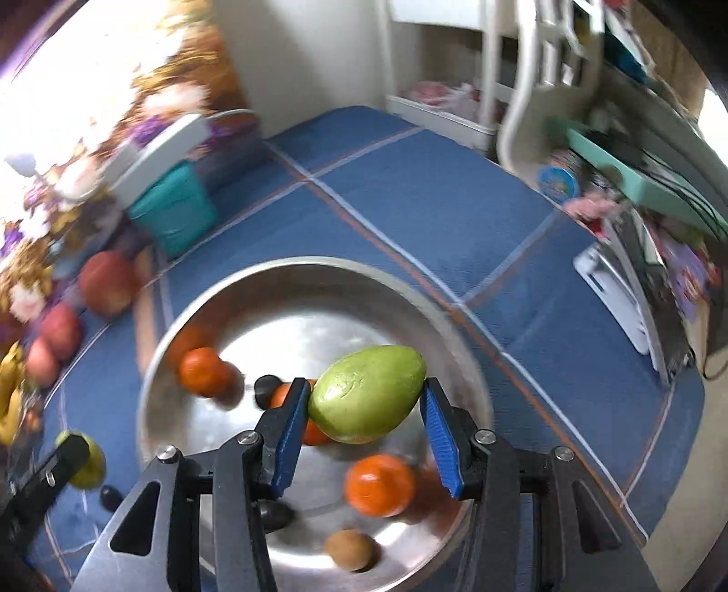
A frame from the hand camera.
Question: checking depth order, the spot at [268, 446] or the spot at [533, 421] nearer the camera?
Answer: spot at [268, 446]

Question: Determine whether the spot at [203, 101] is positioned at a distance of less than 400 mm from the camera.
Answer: Yes.

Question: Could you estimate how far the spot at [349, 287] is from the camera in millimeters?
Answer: 185

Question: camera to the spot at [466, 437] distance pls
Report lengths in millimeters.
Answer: 77

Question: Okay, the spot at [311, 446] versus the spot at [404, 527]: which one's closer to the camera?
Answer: spot at [404, 527]

